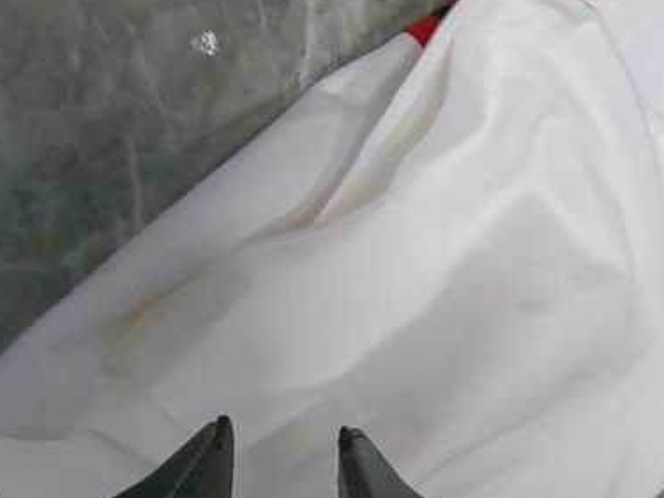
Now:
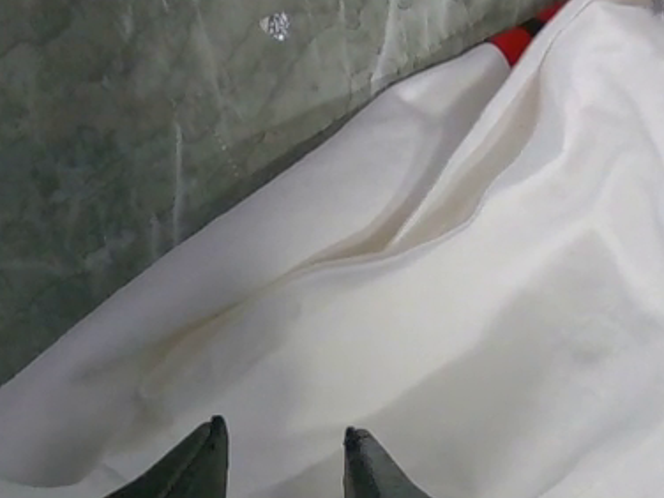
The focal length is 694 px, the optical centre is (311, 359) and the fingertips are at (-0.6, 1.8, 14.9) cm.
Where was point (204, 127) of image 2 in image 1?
[153, 136]
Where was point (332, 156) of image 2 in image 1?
[263, 148]
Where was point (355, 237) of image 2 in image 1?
[289, 215]
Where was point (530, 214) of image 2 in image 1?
[464, 180]
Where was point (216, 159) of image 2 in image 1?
[167, 163]
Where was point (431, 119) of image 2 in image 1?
[353, 106]
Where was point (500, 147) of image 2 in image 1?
[418, 123]
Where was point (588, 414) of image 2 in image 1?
[538, 359]
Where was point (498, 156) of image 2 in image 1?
[415, 131]
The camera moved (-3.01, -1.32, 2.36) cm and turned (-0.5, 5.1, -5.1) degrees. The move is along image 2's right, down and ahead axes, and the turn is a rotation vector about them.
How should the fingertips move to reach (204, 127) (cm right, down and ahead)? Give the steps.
Match in image 1: (153, 136)
Lens distortion: small
Corrected for the turn = (153, 136) rotated by (0.5, -5.1, 5.1) degrees = (108, 108)
Parallax in x = 108 − 204 = -96 px
Pixels from centre = 108 − 311 = -203 px
Depth = (focal length × move right − pixels from centre × move ahead) ÷ parallax = (694 × (-3.01) − (-203) × 2.36) ÷ (-96) = (-2088.94 − (-479.08)) ÷ (-96) = -1609.86 ÷ (-96) = 16.8 cm
Right of the camera = (x − centre x) × depth ÷ focal length = (204 − 311) × 16.8 ÷ 694 = -2.6 cm
Down from the camera = (y − centre y) × depth ÷ focal length = (127 − 359) × 16.8 ÷ 694 = -5.6 cm
Offset = (right, down, depth) − fingertips = (-2.6, -5.6, 16.8) − (-0.6, 1.8, 14.9) = (-2.0, -7.4, 1.9) cm
If I closed now, would that point be between the fingertips? no
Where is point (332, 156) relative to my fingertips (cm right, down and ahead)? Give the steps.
Match in image 1: (263, 148)
Lens distortion: small
Corrected for the turn = (263, 148) rotated by (0.5, -5.1, 5.1) degrees = (220, 133)
Parallax in x = 220 − 332 = -112 px
Pixels from centre = 220 − 311 = -91 px
Depth = (focal length × move right − pixels from centre × move ahead) ÷ parallax = (694 × (-3.01) − (-91) × 2.36) ÷ (-112) = (-2088.94 − (-214.76)) ÷ (-112) = -1874.18 ÷ (-112) = 16.7 cm
Right of the camera = (x − centre x) × depth ÷ focal length = (332 − 311) × 16.7 ÷ 694 = 0.5 cm
Down from the camera = (y − centre y) × depth ÷ focal length = (156 − 359) × 16.7 ÷ 694 = -4.9 cm
Offset = (right, down, depth) − fingertips = (0.5, -4.9, 16.7) − (-0.6, 1.8, 14.9) = (1.1, -6.7, 1.8) cm
If I closed now, would that point be between the fingertips? no
